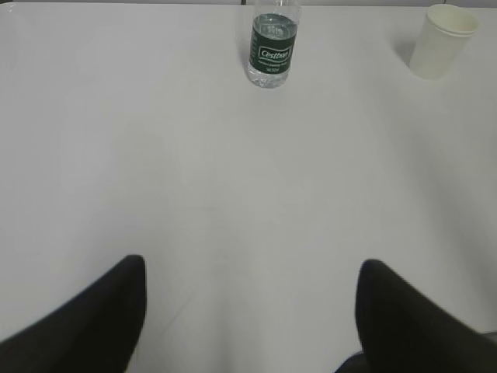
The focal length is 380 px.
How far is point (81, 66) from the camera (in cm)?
54.8
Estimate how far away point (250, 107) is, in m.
0.518
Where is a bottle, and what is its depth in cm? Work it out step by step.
Position in the image: (272, 47)
Edge pixels: (250, 40), (294, 45)
Apparent size = sqrt((294 - 250)^2 + (45 - 40)^2) = 44 px
Real size ≈ 5.9 cm
Depth = focal length * real size / apparent size = 380 * 5.9 / 44 = 51.0 cm
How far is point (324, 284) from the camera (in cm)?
36.6
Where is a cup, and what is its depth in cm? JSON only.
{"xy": [442, 43], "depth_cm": 54.3}
